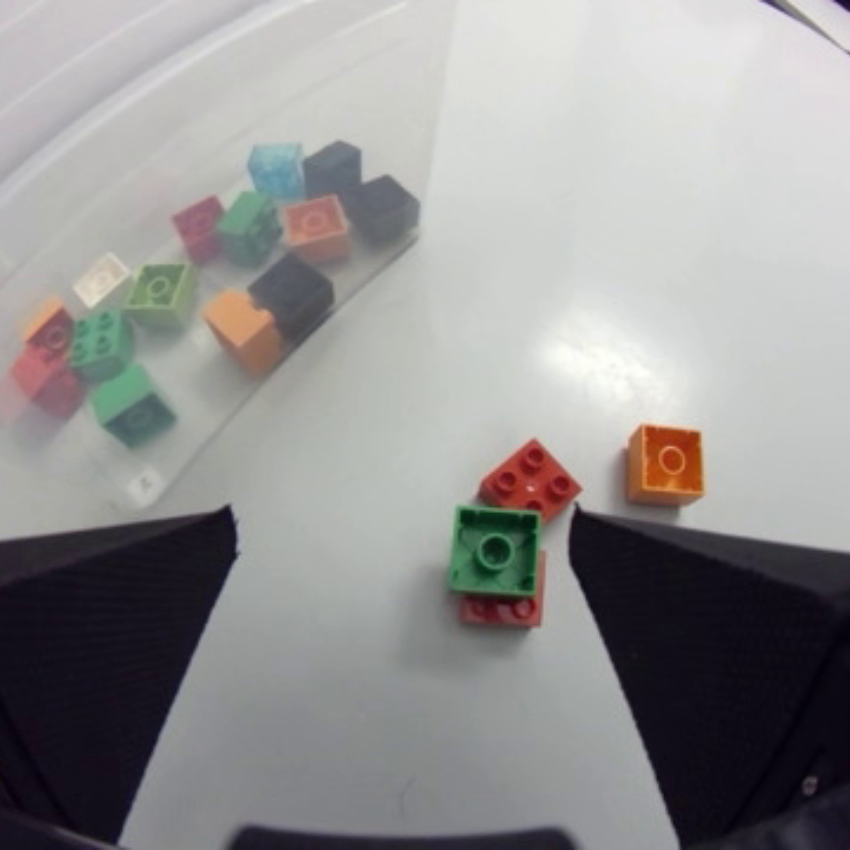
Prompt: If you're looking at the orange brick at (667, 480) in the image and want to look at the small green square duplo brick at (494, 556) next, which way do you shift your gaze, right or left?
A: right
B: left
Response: B

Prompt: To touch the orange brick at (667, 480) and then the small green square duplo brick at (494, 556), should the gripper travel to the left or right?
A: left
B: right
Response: A

